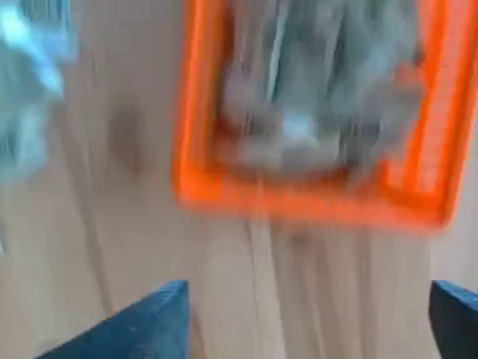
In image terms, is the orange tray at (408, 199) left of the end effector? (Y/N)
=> N.
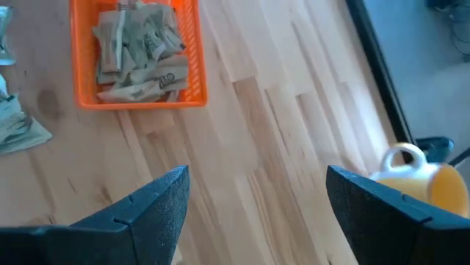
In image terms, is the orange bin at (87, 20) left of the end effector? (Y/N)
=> Y.
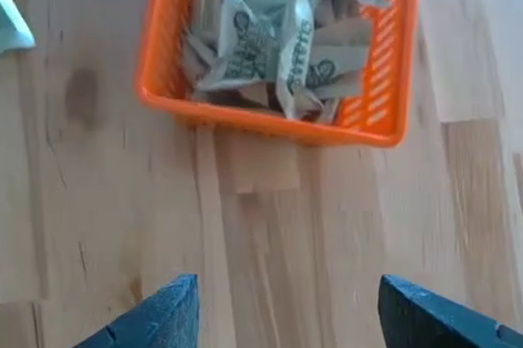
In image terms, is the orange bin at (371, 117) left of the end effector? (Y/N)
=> N.
